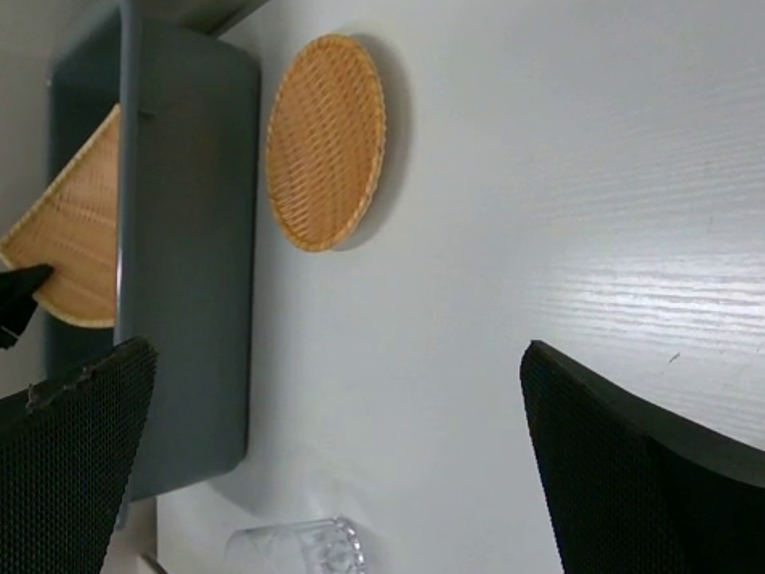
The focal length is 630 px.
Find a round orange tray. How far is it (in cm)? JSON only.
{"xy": [326, 138], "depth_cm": 53.3}
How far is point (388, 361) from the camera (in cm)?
48.1
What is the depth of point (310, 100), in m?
0.547
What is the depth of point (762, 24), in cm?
27.3
